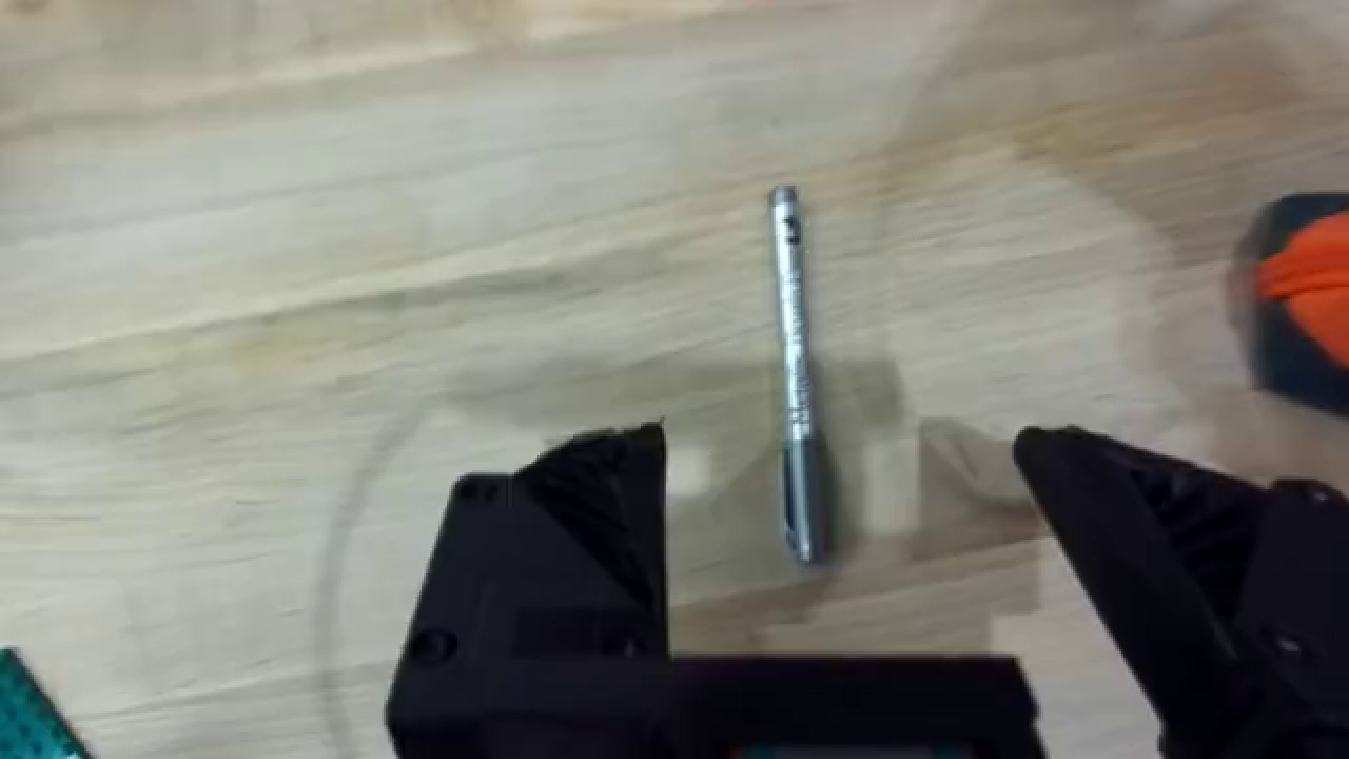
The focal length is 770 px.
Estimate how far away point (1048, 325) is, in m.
0.297
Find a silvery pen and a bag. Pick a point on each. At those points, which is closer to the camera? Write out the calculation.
Silvery pen: at (795, 380), depth ~ 28.7 cm
Bag: at (1312, 298), depth ~ 25.6 cm
Depths: 25.6 < 28.7
Closer: bag
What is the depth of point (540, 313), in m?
0.299
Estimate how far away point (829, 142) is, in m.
0.306
